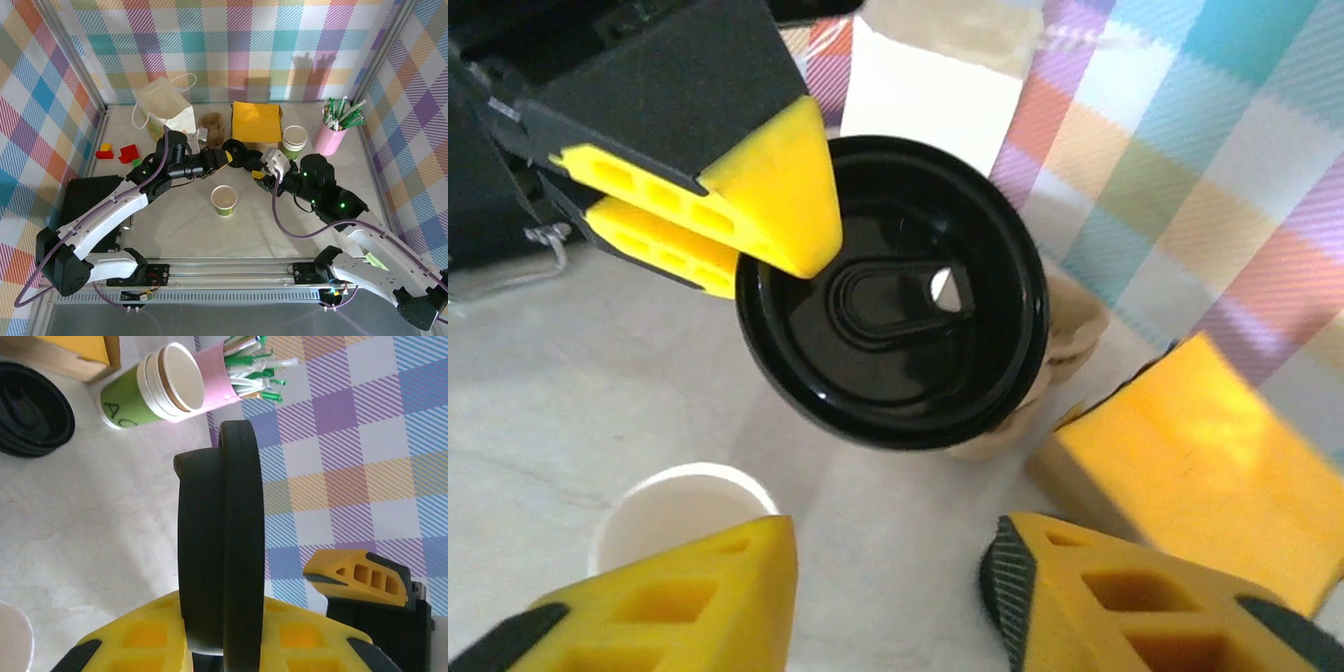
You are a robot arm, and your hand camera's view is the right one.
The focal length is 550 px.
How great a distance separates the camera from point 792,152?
0.123 metres

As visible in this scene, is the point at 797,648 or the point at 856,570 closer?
the point at 797,648

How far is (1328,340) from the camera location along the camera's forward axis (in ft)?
1.676

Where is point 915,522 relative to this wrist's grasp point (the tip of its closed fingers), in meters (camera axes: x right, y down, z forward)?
(0.018, 0.103, 0.318)

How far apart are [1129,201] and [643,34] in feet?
1.991

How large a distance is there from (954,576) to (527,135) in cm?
36.8

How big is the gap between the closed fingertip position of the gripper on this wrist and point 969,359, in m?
0.082

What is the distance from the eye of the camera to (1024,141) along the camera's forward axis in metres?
0.704

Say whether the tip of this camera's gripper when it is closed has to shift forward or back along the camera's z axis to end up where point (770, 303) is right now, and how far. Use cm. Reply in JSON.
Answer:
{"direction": "forward", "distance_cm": 4.4}

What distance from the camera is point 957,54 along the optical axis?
0.354 m

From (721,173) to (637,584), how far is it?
79mm

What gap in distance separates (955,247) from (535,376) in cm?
39.8

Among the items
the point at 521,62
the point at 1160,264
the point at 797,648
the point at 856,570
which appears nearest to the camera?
the point at 521,62

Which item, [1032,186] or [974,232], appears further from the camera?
[1032,186]

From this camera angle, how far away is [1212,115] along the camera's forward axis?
0.527 m

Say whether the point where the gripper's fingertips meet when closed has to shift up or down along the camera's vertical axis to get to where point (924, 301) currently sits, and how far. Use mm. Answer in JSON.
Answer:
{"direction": "up", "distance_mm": 46}

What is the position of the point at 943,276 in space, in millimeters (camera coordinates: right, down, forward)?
(16, -19, 169)

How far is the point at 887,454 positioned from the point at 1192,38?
0.484 metres

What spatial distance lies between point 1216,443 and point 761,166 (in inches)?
19.15

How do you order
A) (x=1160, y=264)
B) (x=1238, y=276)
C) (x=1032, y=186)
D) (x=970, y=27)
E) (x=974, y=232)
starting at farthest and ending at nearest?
(x=1032, y=186) → (x=1160, y=264) → (x=1238, y=276) → (x=970, y=27) → (x=974, y=232)

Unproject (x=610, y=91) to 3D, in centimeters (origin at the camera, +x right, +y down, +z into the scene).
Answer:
(-5.6, -5.0, 11.0)

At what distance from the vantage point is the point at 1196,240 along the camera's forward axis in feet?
1.892

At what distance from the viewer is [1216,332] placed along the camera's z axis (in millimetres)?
590

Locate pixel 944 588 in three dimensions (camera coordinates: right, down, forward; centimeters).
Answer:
(3.8, 17.5, 38.2)

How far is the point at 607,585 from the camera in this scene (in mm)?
68

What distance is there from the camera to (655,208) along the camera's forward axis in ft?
0.420

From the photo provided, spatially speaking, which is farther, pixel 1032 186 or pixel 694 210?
pixel 1032 186
